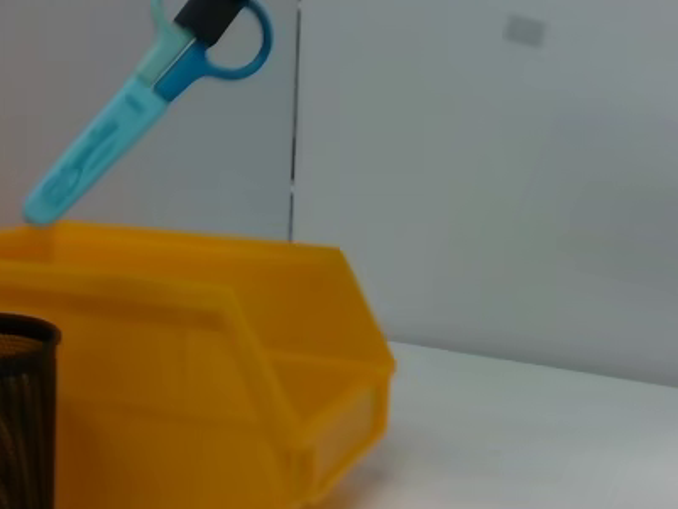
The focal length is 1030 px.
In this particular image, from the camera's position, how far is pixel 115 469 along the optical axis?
1.539 feet

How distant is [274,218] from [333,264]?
13.64 inches

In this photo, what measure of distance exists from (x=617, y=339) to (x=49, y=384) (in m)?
0.530

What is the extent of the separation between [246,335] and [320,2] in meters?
0.509

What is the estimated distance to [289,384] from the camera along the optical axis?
1.849ft

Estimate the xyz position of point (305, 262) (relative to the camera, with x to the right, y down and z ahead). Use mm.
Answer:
(-18, 5, 556)

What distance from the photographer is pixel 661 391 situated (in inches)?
30.29

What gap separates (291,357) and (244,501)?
0.126m

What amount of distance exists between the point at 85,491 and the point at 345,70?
49.2cm

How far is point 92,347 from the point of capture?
0.460m

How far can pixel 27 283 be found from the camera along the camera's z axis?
1.519 feet

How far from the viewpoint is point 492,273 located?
847mm

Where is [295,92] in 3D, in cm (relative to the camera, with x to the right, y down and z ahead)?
(-3.8, -14.2, 89.3)

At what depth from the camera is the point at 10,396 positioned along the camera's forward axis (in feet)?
1.243

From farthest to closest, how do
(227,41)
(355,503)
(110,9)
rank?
1. (227,41)
2. (110,9)
3. (355,503)

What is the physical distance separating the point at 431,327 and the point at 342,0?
0.944 feet

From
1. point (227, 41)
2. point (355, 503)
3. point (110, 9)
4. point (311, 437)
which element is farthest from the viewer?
point (227, 41)

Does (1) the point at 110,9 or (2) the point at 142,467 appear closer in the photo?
(2) the point at 142,467

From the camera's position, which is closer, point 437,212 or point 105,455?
point 105,455

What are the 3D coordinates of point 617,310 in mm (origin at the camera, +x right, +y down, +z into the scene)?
(218, 43, 812)

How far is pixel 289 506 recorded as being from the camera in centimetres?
44.4

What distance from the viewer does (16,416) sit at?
0.383 m
